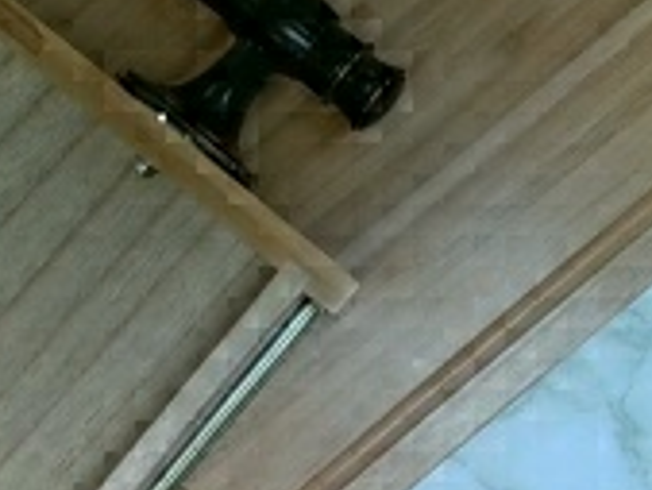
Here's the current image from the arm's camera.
Let me know the depth of the spot at pixel (630, 190).
Answer:
approx. 42.9 cm
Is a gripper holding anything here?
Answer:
No gripper fingers can be seen holding anything in this photo.
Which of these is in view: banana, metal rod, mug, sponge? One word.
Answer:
Rod
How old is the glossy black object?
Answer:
The photo can't show how old the glossy black object is.
Tell me the depth offset from the spot at pixel (133, 86) to the spot at pixel (611, 441).
Answer:
approx. 8.3 cm
Any idea how far the spot at pixel (407, 48) is from the spot at pixel (630, 190)?
Answer:
approx. 9.3 cm
